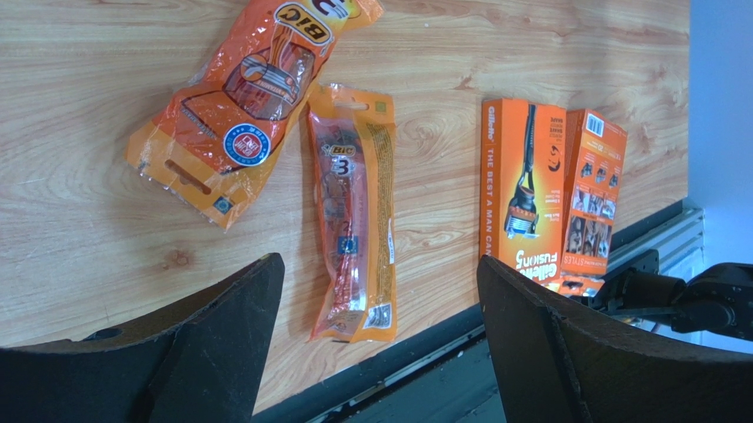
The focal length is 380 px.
> Would the NumPy slice img[:, img.shape[1] // 2:] include the box @ x=521, y=124?
yes
> Would the box @ x=521, y=124 be in the half of this photo touching the neighbouring image if the neighbour went on the left?
no
